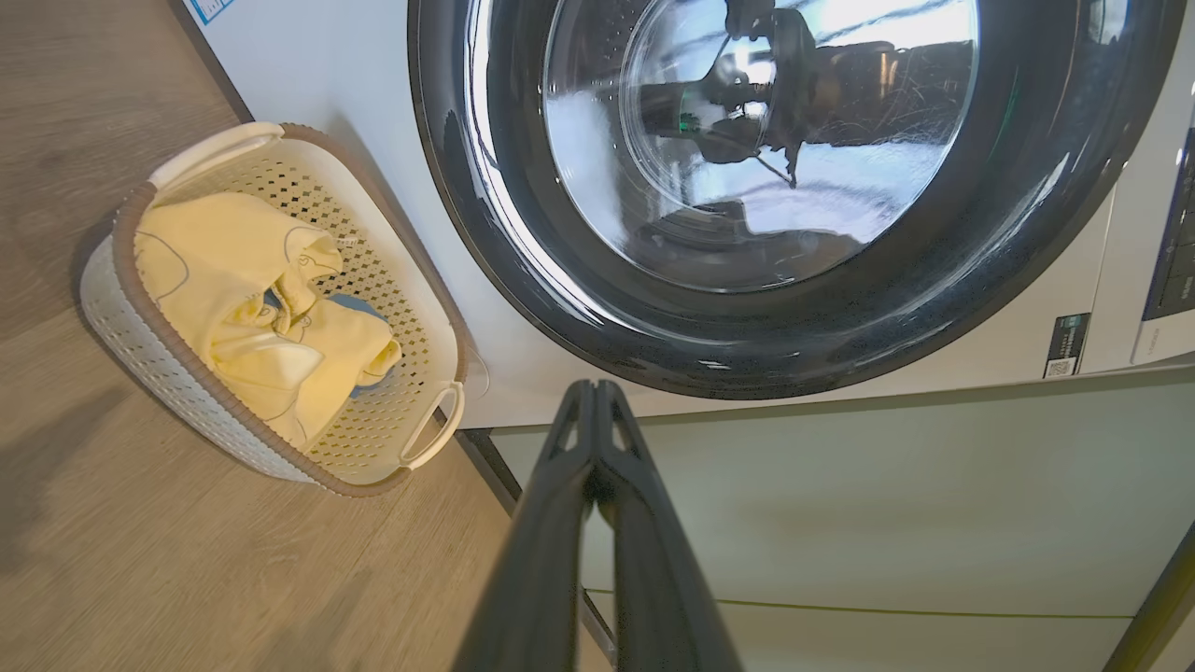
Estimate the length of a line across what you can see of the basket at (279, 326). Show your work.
True size: about 24.7 cm
Opposite edges: (178, 414), (404, 218)
Apparent size = sqrt((404 - 178)^2 + (414 - 218)^2) = 299 px
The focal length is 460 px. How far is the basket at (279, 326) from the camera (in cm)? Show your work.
Distance from the camera = focal length * true size / apparent size = 460 * 24.7 / 299 = 38.0 cm
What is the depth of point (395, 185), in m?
0.449
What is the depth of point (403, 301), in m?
0.504
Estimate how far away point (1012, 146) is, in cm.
29.5
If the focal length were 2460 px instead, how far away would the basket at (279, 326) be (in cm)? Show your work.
Distance from the camera = focal length * true size / apparent size = 2460 * 24.7 / 299 = 203.2 cm
